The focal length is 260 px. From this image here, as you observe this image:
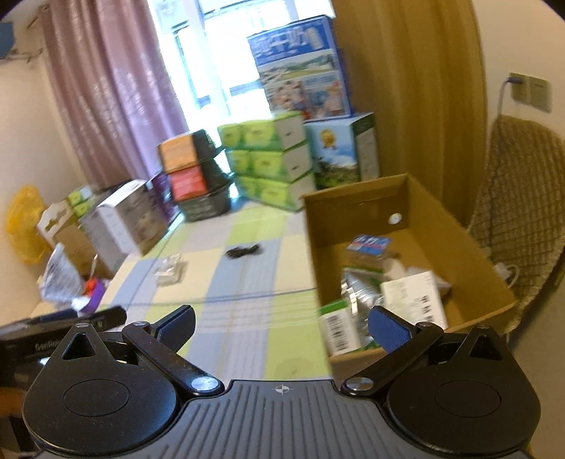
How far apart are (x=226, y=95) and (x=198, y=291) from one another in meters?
1.521

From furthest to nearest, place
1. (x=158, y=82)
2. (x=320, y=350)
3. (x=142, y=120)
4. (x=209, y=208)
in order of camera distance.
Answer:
(x=142, y=120), (x=158, y=82), (x=209, y=208), (x=320, y=350)

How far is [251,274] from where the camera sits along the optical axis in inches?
21.46

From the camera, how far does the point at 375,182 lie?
460 mm

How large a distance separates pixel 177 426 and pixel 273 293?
17.65 inches

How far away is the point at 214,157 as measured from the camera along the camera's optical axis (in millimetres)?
711

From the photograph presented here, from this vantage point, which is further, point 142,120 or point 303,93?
point 142,120

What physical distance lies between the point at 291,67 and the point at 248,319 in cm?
58.9

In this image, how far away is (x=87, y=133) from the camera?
1459 millimetres

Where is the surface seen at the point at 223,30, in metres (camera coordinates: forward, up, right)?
(1.323, 1.439, -0.393)

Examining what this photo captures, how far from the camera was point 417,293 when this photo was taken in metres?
0.308

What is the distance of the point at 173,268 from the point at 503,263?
955 mm

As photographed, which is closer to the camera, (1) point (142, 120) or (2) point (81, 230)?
(2) point (81, 230)

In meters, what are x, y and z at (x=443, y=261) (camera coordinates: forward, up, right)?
(0.375, -0.029, 0.264)

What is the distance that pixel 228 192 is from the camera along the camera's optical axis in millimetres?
770

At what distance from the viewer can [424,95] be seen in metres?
0.632

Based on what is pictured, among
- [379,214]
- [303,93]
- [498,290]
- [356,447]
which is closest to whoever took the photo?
[356,447]

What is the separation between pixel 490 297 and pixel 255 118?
0.603 metres

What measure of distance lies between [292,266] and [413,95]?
2.068 ft

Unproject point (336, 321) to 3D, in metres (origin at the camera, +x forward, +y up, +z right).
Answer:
(0.234, -0.071, 0.050)

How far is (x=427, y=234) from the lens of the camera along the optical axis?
42.4 cm

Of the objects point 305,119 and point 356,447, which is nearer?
point 356,447

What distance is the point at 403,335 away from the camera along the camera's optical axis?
3.71 inches
